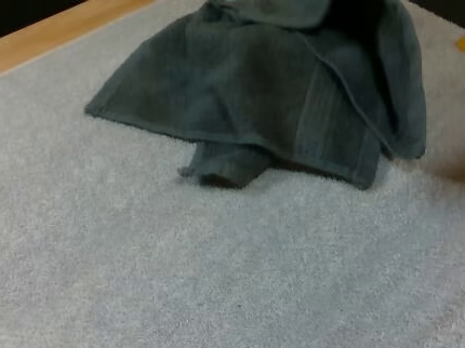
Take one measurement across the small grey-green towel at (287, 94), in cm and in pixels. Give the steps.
True span: about 28.0 cm
Edges: (96, 94), (423, 94)
Span in the image = 423 - 96 = 327 px
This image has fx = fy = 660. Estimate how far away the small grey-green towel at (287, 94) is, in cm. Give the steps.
Distance = focal length * true span / span in the image = 660 * 28.0 / 327 = 56.5 cm
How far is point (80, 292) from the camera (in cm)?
44.7
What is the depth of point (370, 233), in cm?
49.9
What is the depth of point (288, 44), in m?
0.562
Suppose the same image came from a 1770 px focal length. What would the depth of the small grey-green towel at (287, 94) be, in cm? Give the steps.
Distance = focal length * true span / span in the image = 1770 * 28.0 / 327 = 151.6 cm
